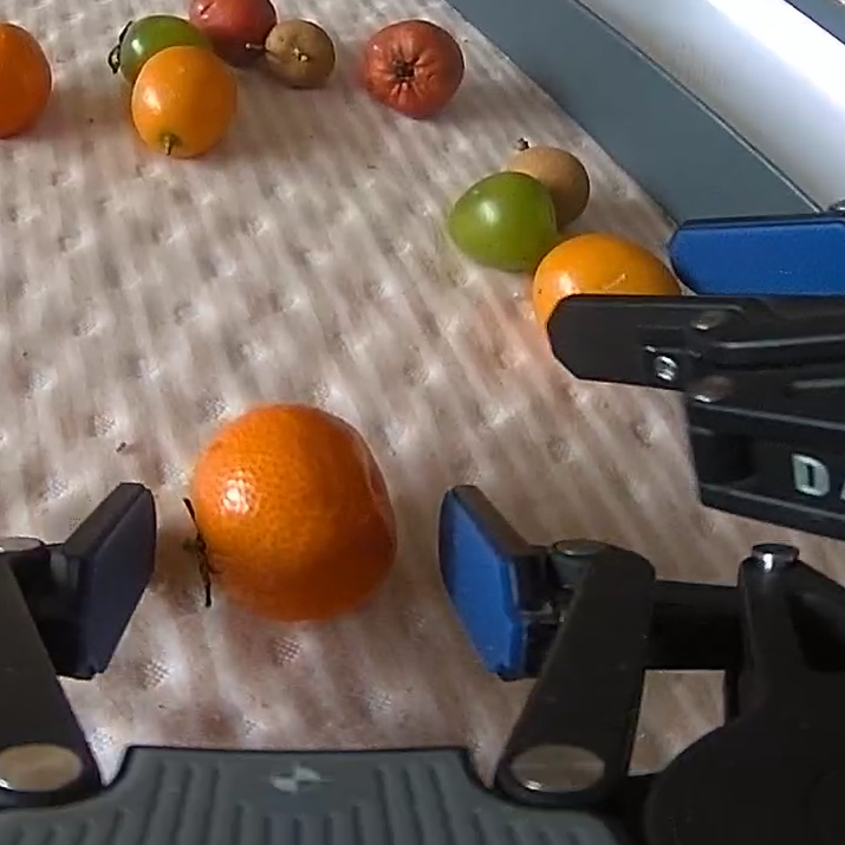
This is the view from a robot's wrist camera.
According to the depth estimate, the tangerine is 13.3 centimeters from the camera.
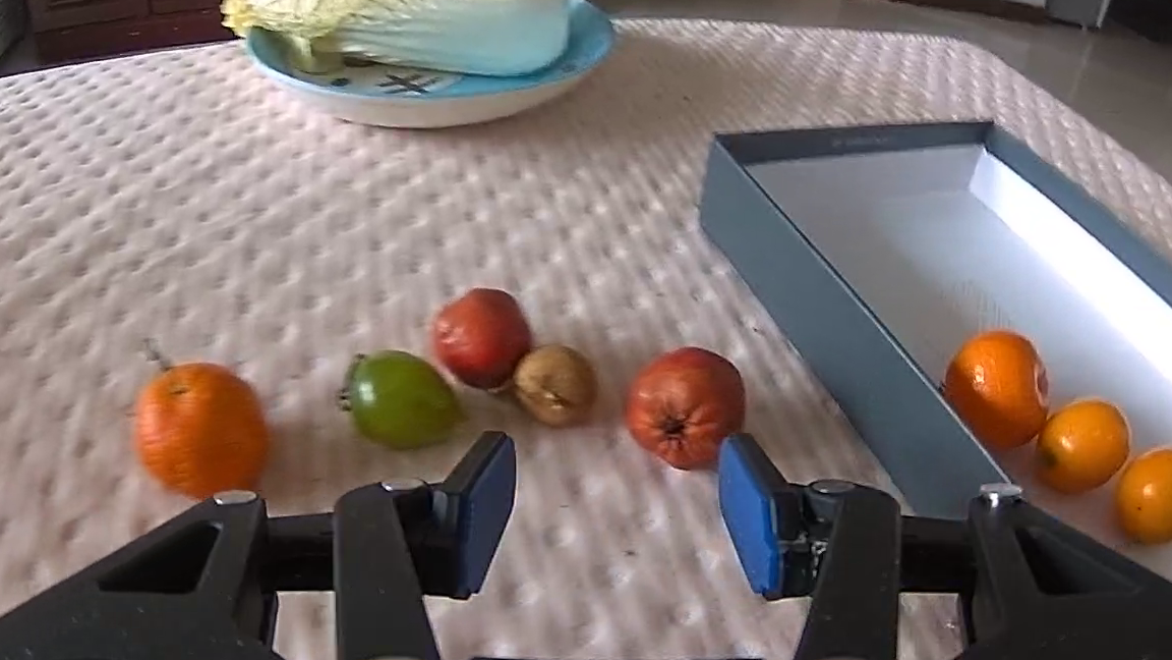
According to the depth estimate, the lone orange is 17.3 centimeters from the camera.
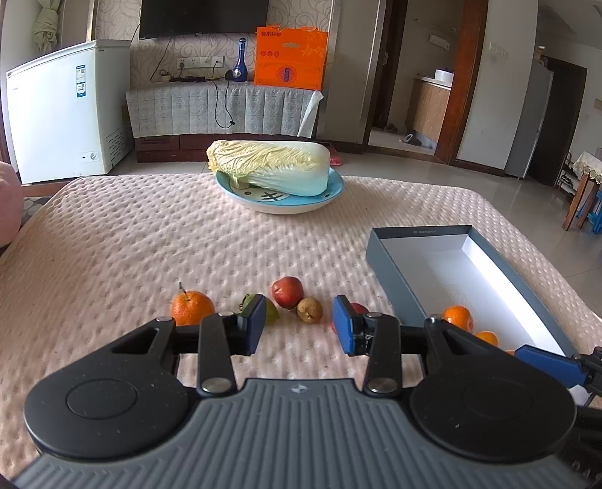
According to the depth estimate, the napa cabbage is 40.0 centimeters from the camera.
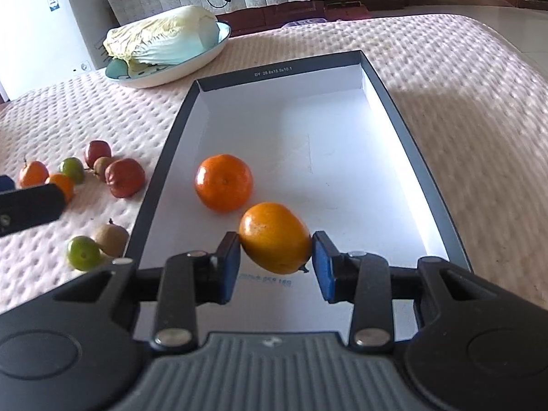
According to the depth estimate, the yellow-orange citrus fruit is 13.2 centimeters from the camera.
